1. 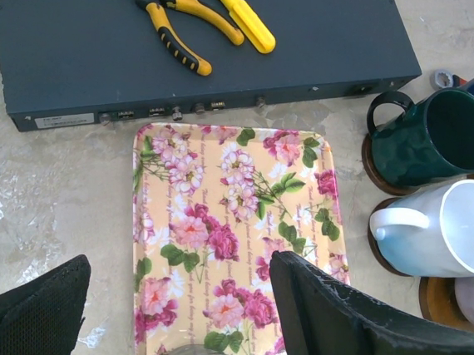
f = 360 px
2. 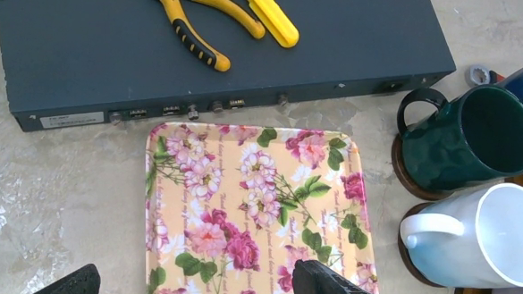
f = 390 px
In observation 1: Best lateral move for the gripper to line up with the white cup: right.
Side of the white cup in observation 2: right.
